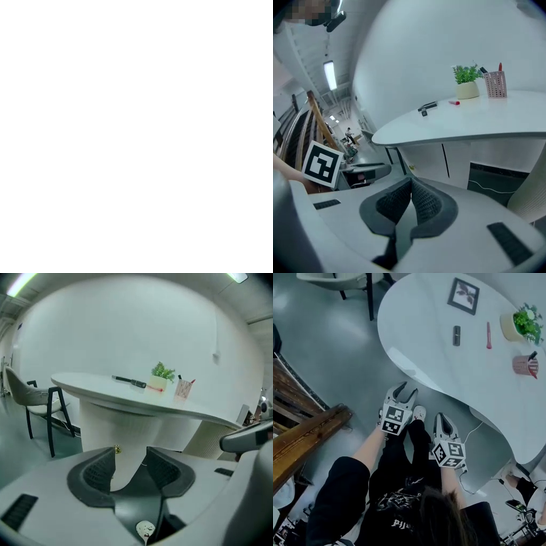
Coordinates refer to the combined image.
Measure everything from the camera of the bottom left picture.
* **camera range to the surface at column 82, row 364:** 64.1 cm
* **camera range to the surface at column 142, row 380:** 69.8 cm
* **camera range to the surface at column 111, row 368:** 66.1 cm
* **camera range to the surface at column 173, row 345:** 58.0 cm
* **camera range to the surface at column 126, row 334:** 55.1 cm
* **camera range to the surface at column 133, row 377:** 68.9 cm
